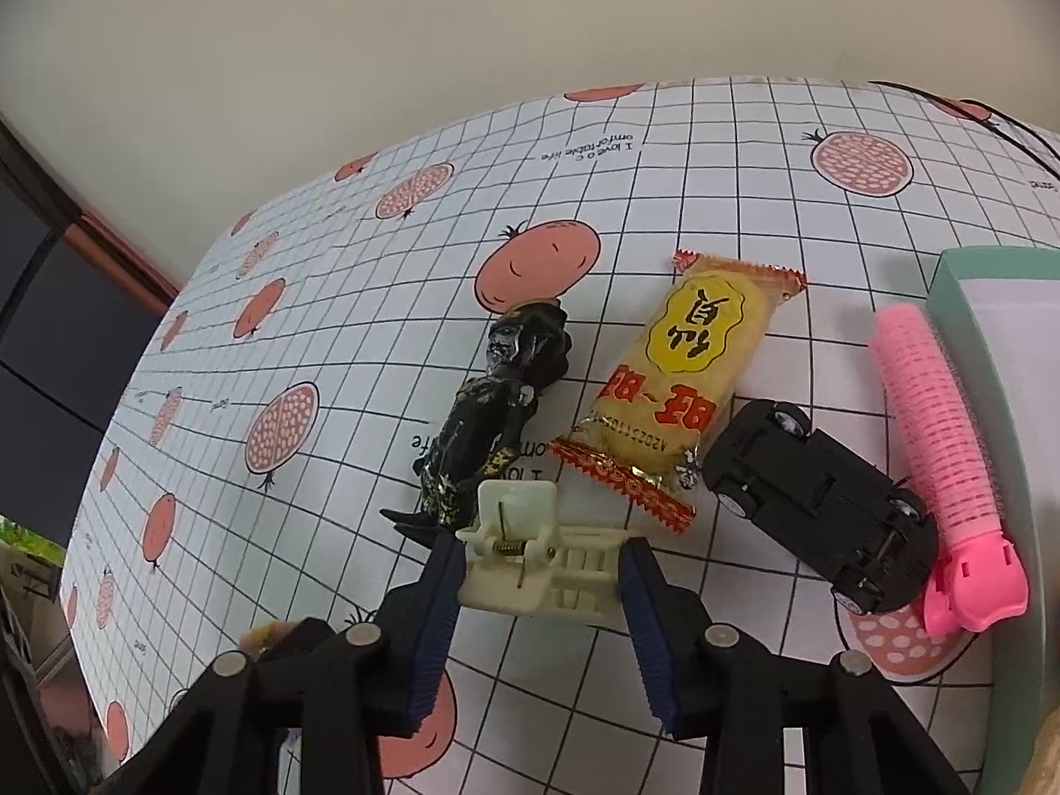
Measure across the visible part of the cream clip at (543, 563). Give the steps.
Actual span: about 3.3 cm
Opposite edges: (537, 615), (554, 484)
Apparent span = sqrt((554 - 537)^2 + (615 - 484)^2) = 132 px
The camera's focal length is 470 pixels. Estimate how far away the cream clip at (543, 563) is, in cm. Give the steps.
Depth = focal length * actual span / apparent span = 470 * 3.3 / 132 = 11.8 cm
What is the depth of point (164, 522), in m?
0.28
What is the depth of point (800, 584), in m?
0.12
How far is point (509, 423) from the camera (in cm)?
15.5
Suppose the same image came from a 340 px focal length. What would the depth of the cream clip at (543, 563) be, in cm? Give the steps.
Depth = focal length * actual span / apparent span = 340 * 3.3 / 132 = 8.5 cm
